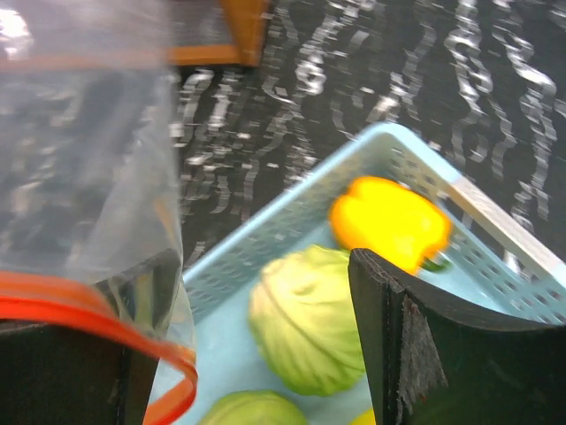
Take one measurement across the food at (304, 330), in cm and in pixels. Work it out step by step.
Real size ≈ 9.1 cm
Endpoints: (293, 253), (313, 394)
Size in the image = √((313 - 293)² + (394 - 253)²) = 142 px
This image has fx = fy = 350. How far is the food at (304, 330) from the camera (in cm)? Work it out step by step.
Distance = focal length · real size / size in the image = 350 · 9.1 / 142 = 22.4 cm
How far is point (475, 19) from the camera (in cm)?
36.5
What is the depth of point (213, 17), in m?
0.429
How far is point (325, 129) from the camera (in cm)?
35.1
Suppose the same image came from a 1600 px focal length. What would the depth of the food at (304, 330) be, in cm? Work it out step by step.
Distance = focal length · real size / size in the image = 1600 · 9.1 / 142 = 102.5 cm
